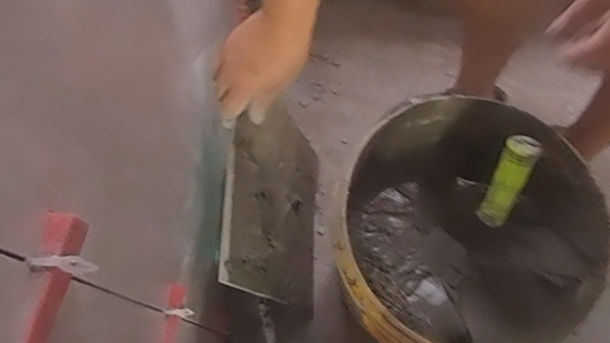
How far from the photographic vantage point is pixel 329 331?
33.71 inches

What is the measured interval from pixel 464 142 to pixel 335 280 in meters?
0.349

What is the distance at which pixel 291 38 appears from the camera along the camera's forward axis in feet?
1.580

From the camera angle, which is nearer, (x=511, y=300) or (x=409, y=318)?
(x=409, y=318)

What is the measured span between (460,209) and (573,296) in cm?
18.1

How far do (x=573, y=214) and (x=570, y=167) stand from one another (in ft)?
0.198

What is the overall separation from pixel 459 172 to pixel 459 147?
1.46 inches

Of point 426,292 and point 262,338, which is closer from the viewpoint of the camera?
point 426,292

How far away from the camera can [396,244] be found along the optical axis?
68.7 cm

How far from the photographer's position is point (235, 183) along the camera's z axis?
554 mm

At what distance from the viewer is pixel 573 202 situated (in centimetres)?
60.4

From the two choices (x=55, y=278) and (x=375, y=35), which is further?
(x=375, y=35)

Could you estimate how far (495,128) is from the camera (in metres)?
0.691

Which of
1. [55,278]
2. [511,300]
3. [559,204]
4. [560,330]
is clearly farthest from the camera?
[511,300]

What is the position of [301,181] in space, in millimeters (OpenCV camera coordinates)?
(-6, 16, 817)

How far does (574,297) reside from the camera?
561mm

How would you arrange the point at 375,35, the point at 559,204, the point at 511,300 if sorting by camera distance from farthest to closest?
the point at 375,35 > the point at 511,300 > the point at 559,204

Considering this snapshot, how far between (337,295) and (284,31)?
1.789 feet

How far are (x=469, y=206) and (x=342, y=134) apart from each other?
0.332 m

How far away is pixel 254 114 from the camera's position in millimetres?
553

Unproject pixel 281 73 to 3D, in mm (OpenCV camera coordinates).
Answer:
(-24, -100, 502)

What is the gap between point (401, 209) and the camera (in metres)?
0.703

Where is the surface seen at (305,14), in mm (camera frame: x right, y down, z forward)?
(0, -152, 473)
